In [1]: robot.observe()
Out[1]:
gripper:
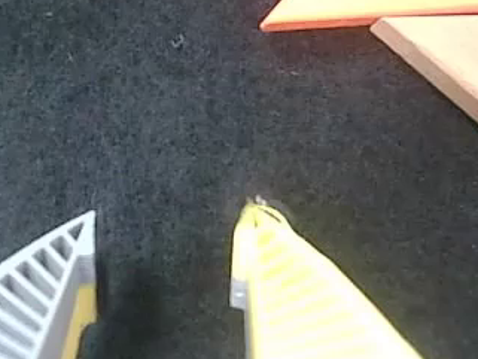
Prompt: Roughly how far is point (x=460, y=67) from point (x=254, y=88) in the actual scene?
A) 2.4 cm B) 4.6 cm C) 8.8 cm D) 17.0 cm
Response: B

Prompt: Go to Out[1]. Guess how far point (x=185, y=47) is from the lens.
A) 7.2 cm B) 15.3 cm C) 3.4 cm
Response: B

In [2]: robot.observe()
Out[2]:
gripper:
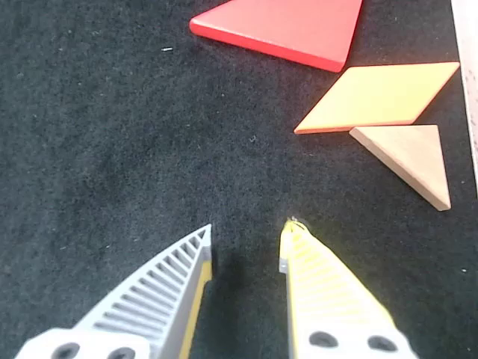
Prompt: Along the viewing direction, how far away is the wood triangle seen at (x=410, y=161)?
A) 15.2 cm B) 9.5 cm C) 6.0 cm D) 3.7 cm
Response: A

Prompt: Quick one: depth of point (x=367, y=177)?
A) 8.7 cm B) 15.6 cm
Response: B

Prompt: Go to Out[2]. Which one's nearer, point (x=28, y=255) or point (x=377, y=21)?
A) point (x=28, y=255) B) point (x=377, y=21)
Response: A

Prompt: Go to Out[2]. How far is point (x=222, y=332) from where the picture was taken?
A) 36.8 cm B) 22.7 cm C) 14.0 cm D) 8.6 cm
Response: C

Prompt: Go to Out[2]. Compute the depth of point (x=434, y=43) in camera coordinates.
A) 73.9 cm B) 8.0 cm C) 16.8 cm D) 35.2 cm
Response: C

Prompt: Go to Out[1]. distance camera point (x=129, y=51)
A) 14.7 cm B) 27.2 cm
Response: A

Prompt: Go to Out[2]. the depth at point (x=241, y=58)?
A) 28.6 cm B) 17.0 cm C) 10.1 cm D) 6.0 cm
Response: B

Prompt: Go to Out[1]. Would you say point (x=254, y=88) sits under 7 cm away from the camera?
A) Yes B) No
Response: B

